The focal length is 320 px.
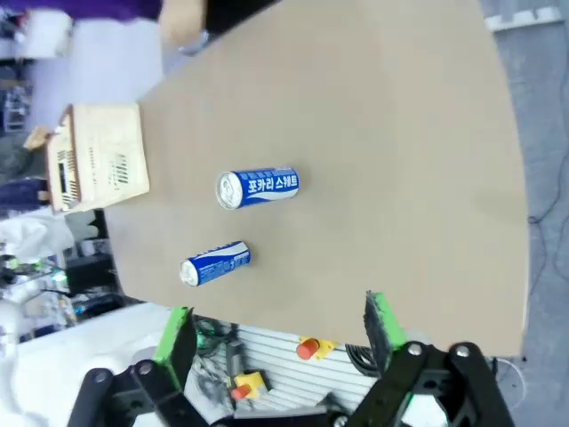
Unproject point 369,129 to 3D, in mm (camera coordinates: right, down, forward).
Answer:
(119, -128, 428)

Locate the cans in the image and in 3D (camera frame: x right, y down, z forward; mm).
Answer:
[214,261], at (-123, 73, 545)

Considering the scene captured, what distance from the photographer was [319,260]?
1.702 ft

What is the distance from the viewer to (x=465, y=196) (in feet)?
1.192

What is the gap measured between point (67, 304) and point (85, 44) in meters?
2.999

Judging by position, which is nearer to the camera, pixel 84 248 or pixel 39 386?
pixel 39 386

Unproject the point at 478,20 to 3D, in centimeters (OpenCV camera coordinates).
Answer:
(25.0, -25.6, 29.8)

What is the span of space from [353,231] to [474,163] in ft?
0.668

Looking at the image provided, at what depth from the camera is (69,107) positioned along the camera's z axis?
63.4cm

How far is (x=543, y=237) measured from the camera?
3.012 ft

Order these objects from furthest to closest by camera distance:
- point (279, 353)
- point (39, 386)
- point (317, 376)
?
1. point (39, 386)
2. point (279, 353)
3. point (317, 376)

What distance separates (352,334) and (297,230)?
199 mm

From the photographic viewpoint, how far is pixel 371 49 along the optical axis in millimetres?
399

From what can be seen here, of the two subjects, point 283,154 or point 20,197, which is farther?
point 20,197

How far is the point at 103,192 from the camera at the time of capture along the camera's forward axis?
2.283ft

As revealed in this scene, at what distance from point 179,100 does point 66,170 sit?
22.65 inches

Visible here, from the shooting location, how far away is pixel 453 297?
0.392 m

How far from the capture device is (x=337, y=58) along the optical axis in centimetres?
43.4
